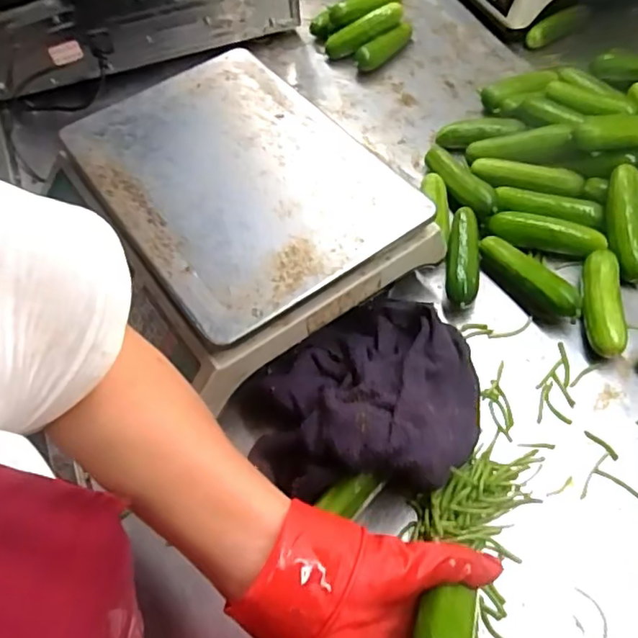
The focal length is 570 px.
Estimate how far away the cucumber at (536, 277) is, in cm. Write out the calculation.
Edge pixels: (479, 243), (579, 316)
Physical size ~ 12.1 cm
Apparent size = sqrt((579 - 479)**2 + (316 - 243)**2) = 124 px
Distance from the camera = focal length * physical size / apparent size = 570 * 12.1 / 124 = 55.6 cm
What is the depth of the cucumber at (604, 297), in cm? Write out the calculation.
Edge pixels: (595, 251), (609, 358)
Physical size ~ 10.4 cm
Apparent size = sqrt((609 - 595)**2 + (358 - 251)**2) = 108 px
Distance from the camera = focal length * physical size / apparent size = 570 * 10.4 / 108 = 54.9 cm
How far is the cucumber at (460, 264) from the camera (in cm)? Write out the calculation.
Edge pixels: (464, 206), (460, 310)
Physical size ~ 10.4 cm
Apparent size = sqrt((464 - 460)**2 + (310 - 206)**2) = 104 px
Distance from the camera = focal length * physical size / apparent size = 570 * 10.4 / 104 = 57.0 cm
